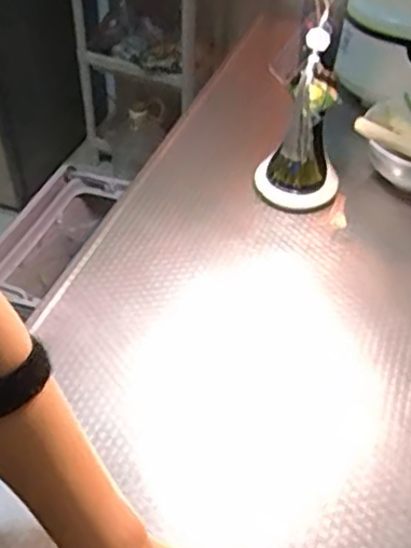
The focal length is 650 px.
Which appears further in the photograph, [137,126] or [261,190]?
[137,126]

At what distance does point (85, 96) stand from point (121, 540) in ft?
6.984

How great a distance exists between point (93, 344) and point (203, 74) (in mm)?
1615

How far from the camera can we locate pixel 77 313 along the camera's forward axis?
0.684 meters

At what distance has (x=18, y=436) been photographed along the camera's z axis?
39.3 centimetres

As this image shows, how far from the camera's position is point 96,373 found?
677 mm

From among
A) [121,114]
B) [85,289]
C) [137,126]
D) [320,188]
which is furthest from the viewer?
[121,114]

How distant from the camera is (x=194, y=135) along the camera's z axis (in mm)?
1059

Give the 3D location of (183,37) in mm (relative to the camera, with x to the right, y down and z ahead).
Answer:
(-71, -782, 2105)

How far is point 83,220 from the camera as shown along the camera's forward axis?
103.6 centimetres

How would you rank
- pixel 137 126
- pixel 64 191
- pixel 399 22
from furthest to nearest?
pixel 137 126 > pixel 64 191 > pixel 399 22

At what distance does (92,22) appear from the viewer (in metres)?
2.405

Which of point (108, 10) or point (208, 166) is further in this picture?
point (108, 10)

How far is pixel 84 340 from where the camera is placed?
0.677 meters

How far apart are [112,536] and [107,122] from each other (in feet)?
6.631

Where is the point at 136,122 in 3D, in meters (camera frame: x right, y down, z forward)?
(-0.219, -0.481, 2.038)

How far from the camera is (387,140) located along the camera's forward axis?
833mm

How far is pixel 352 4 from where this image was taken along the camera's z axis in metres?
0.958

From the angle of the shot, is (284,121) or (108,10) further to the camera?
(108,10)

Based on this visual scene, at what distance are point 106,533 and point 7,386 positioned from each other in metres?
0.114

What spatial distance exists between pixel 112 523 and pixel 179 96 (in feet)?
5.796

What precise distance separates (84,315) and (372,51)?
1.997 feet

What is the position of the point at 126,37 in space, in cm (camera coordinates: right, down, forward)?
(-28.2, -84.8, 228.6)
